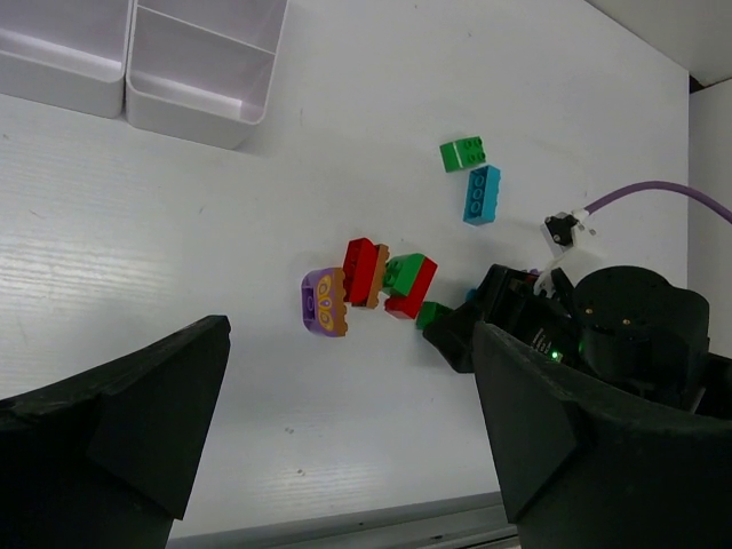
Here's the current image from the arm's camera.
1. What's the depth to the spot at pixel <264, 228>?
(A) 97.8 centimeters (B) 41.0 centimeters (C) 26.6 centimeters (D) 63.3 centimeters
B
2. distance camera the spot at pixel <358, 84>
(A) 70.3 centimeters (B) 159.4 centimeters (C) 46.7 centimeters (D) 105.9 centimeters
C
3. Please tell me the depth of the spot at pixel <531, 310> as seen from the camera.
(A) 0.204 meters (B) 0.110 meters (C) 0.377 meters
C
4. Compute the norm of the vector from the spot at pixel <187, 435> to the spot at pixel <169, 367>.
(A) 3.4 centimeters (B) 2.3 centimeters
B
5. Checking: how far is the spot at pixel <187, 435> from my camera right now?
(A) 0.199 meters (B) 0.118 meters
B
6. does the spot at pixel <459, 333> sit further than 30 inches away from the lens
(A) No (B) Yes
A
